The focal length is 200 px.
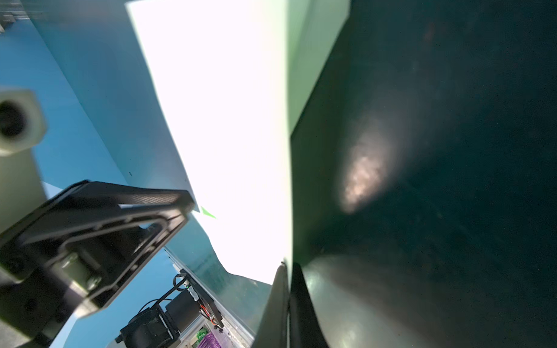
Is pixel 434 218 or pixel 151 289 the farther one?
pixel 151 289

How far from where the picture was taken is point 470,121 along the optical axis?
36mm

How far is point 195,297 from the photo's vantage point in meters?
0.448

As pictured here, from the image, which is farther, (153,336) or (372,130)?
(153,336)

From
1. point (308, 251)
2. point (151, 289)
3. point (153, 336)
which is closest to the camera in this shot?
point (308, 251)

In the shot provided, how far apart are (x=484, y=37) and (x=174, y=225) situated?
169 millimetres

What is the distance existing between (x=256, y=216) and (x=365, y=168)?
66 mm

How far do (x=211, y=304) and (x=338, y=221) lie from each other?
1.392 ft

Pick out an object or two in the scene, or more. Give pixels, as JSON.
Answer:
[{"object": "paper plane", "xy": [229, 134]}]

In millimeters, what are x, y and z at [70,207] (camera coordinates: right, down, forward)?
(-122, 18, 123)

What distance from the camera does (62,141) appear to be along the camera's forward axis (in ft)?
1.847

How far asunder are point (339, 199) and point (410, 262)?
0.026 meters

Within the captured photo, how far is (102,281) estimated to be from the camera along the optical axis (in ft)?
0.446

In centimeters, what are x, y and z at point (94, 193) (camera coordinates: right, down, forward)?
(-11.2, 1.1, 12.7)

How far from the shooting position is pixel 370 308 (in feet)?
0.268

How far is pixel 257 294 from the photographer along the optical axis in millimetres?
191

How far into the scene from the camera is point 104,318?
64.5 centimetres

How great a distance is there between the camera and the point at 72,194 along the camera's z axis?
0.125 m
